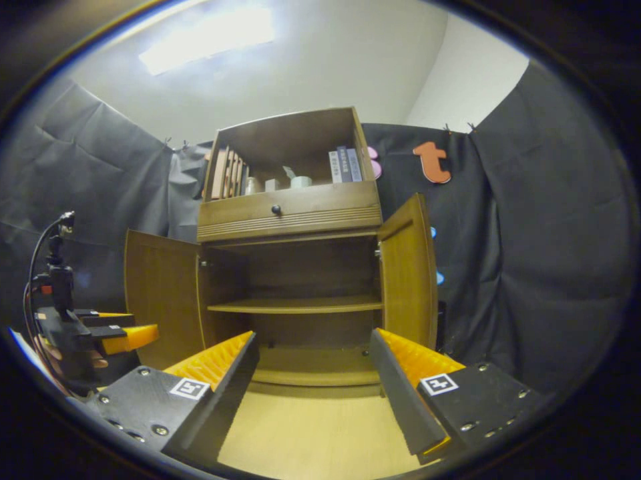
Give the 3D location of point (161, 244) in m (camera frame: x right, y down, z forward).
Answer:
(-0.412, 0.010, 0.444)

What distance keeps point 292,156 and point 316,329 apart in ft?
3.19

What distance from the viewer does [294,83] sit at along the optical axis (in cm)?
157.6

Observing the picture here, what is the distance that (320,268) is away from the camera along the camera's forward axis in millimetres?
931

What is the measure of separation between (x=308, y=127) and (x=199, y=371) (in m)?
0.99

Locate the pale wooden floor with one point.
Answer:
(317, 433)

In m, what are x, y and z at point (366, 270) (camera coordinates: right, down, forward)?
(0.199, 0.148, 0.905)

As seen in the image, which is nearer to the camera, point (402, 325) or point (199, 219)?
point (402, 325)

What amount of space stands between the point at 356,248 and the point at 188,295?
692 mm

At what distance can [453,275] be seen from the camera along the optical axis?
2.749 feet

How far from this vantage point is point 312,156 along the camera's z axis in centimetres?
103.7

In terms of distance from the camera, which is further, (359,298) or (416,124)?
(416,124)

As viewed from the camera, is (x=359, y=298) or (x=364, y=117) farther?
(x=364, y=117)

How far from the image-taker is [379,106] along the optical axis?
1931mm

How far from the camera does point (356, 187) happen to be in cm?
59.0

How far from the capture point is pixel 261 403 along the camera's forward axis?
1.496ft

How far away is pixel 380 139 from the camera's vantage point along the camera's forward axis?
3.459ft

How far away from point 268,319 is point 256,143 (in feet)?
3.14
